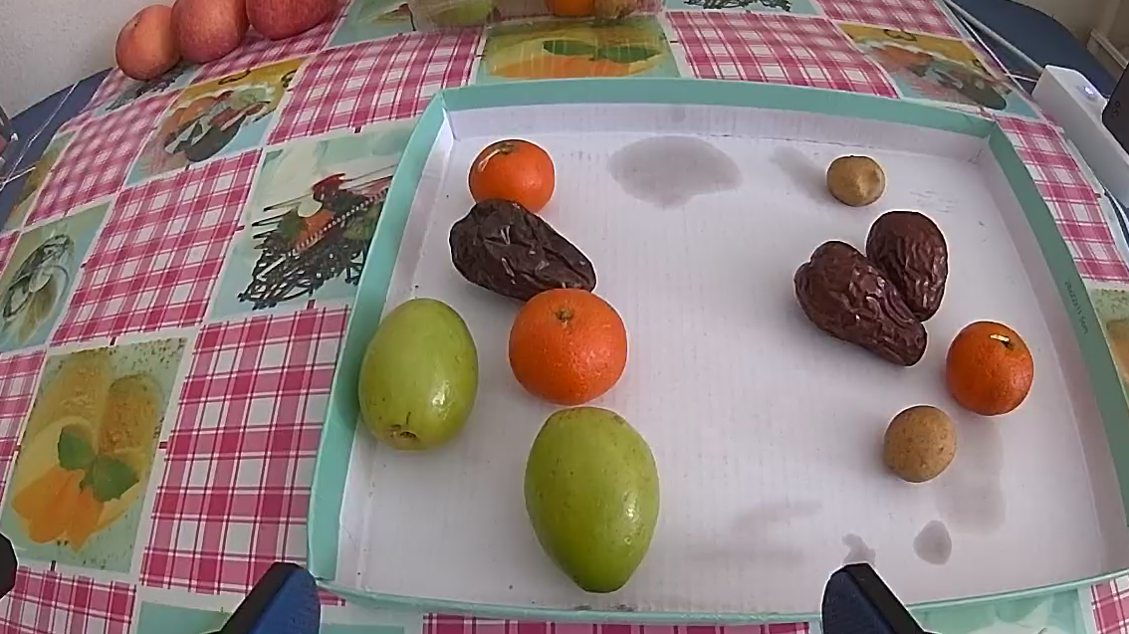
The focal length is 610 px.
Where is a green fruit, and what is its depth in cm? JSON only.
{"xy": [588, 468], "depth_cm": 16.1}
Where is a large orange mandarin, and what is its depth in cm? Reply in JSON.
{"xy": [566, 337], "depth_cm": 18.3}
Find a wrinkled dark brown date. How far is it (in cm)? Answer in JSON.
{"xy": [843, 293], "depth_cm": 18.9}
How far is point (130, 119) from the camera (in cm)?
34.5
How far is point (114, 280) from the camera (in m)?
0.267
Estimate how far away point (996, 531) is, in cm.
17.1
